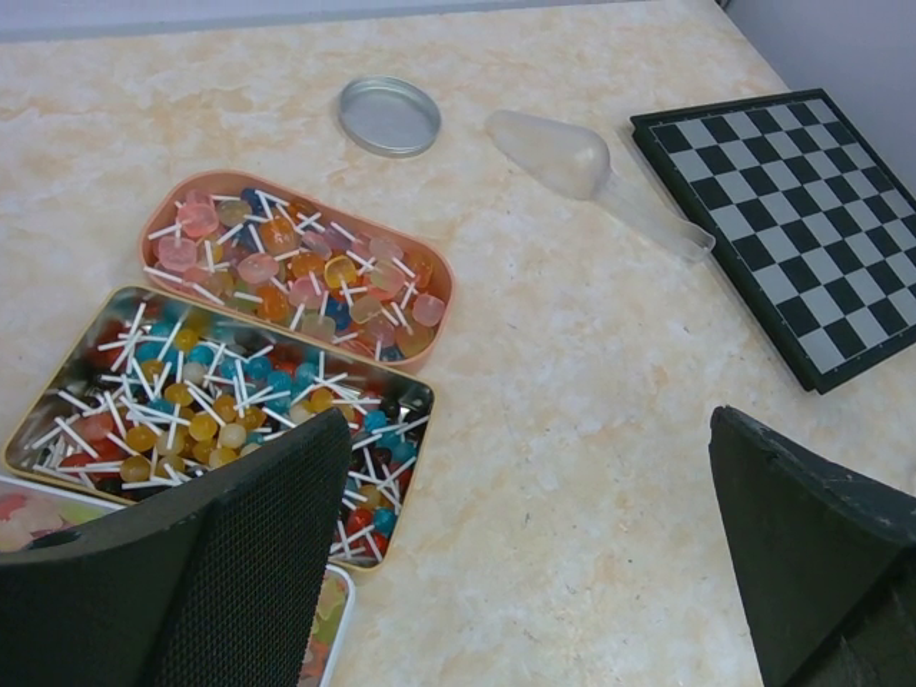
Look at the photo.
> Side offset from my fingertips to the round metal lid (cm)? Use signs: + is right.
-12
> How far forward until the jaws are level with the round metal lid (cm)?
41
